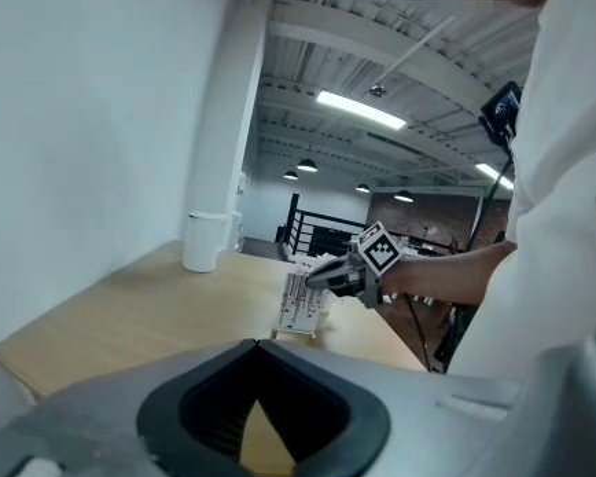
The camera is separated from the card at (301, 305) by 0.469m.
The point at (150, 351) lies at roughly 0.325m from the camera.
From the point at (180, 290) to the card at (301, 305) it is 0.393m.
From the lens, the point at (356, 314) is about 0.804m away.
The point at (180, 290) is at a depth of 0.579m.
Going straight from the point at (275, 167) to the point at (150, 351) covers 4.100m.
